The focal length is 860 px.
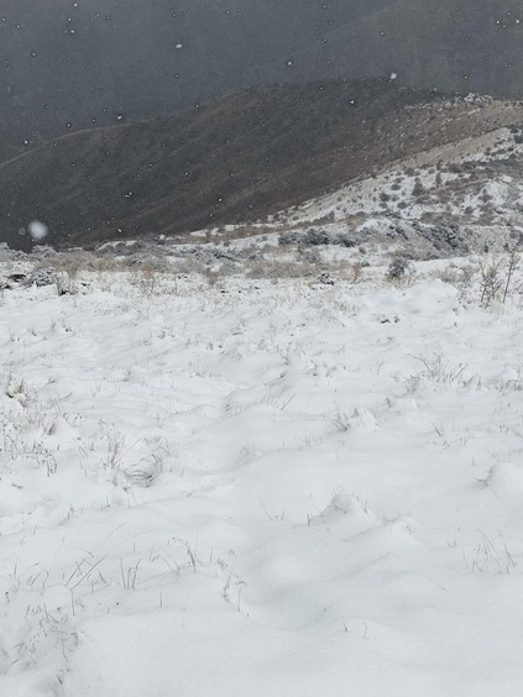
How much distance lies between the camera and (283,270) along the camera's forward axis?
24353mm

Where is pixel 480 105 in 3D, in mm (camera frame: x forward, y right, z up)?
(56912, 14437, 16091)

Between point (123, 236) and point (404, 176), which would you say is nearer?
point (404, 176)

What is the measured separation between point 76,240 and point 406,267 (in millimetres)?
46099

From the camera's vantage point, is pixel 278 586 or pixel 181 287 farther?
pixel 181 287

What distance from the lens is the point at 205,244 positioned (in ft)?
127

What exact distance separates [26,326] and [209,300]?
3.81 metres

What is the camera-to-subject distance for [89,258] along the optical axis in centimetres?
2928

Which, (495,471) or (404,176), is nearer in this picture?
(495,471)

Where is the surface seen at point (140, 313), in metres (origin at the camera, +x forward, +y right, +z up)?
(16.03, -2.26, 0.67)

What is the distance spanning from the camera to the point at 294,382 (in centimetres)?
1003

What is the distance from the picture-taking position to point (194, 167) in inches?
3015

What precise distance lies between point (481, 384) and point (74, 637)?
6178 mm

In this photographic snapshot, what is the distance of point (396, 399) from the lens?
9.11m

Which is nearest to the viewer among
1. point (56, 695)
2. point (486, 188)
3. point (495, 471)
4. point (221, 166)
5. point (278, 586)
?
point (56, 695)

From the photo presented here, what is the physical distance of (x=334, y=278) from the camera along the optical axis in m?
20.1

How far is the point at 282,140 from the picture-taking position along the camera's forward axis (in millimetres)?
72162

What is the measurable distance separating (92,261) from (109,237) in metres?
33.8

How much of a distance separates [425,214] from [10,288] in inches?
917

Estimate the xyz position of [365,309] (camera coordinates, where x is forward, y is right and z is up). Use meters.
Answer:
(14.63, 1.67, 0.70)

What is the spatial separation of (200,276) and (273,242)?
11122mm

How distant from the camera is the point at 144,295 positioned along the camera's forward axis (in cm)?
1862

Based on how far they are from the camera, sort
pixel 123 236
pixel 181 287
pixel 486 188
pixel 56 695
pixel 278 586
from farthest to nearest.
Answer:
pixel 123 236, pixel 486 188, pixel 181 287, pixel 278 586, pixel 56 695
